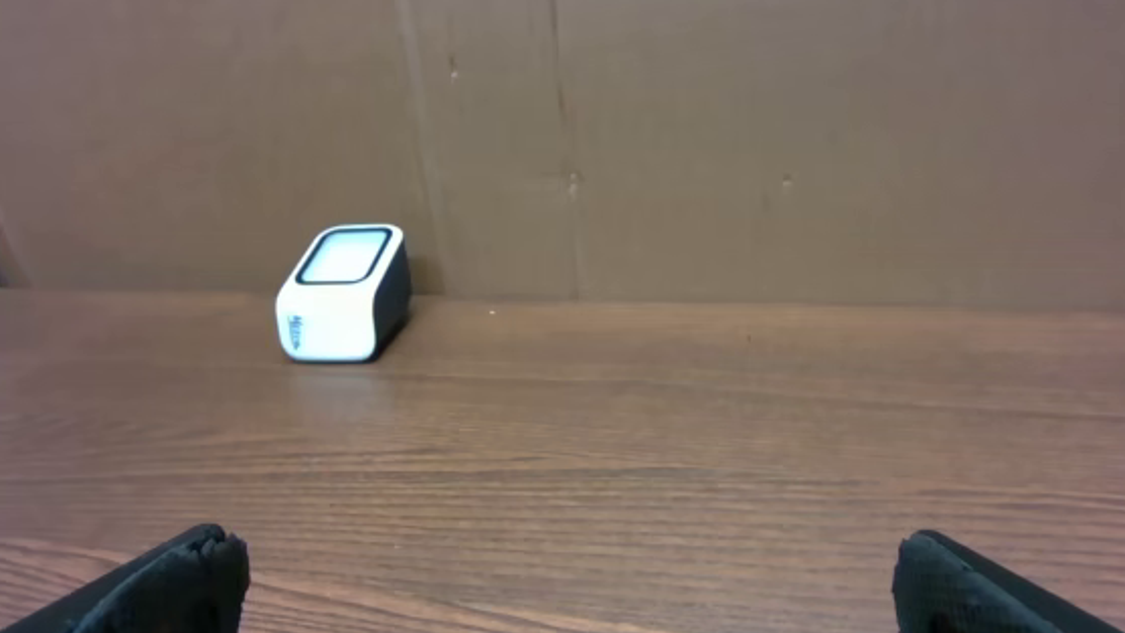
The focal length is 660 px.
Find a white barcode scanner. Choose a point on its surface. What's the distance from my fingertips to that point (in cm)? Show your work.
Where the fingertips would meet: pixel (581, 561), depth: about 9.5 cm
White barcode scanner: pixel (342, 294), depth: about 55.1 cm
Forward = object depth - fingertip depth = 55.1 - 9.5 = 45.6 cm
Right of the fingertips: about -20.2 cm
Down from the fingertips: about -5.7 cm
Distance = sqrt(forward^2 + right^2 + down^2) = sqrt(45.6^2 + (-20.2)^2 + (-5.7)^2) = 50.2 cm
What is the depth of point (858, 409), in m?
0.45
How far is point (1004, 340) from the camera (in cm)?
51.8
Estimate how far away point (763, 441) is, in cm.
42.4
